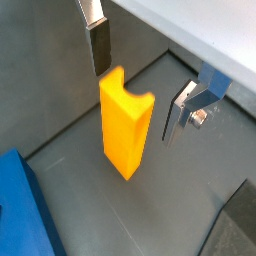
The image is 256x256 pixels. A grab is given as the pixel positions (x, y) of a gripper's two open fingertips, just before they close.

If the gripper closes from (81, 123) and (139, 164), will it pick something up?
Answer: No

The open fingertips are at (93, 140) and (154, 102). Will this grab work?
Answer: Yes

